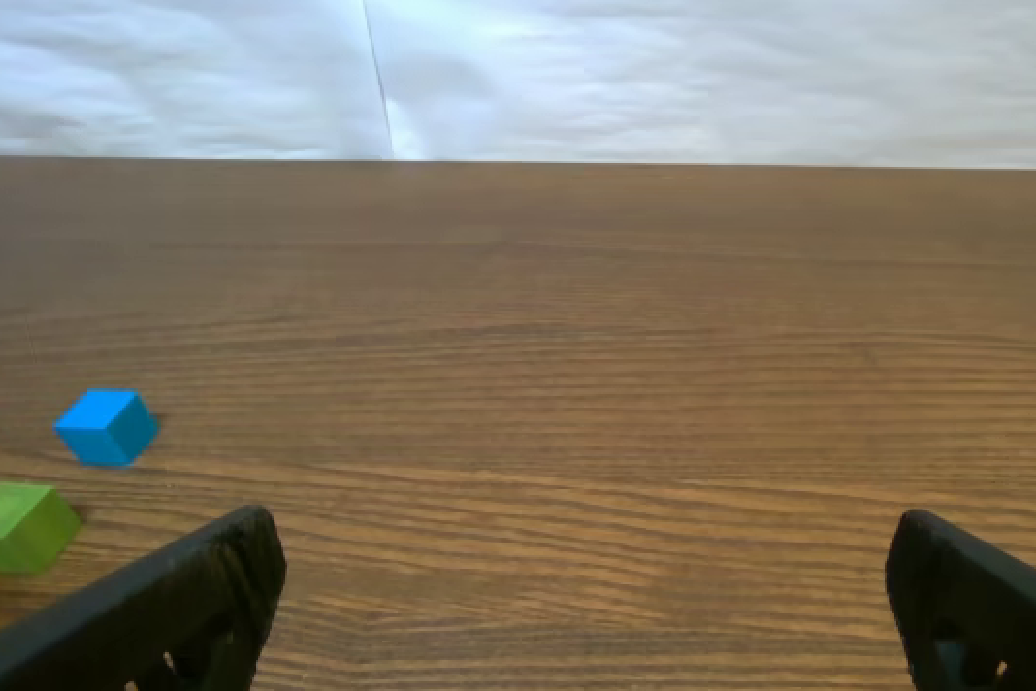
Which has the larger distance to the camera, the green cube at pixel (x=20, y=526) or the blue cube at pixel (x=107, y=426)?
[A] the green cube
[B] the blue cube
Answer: B
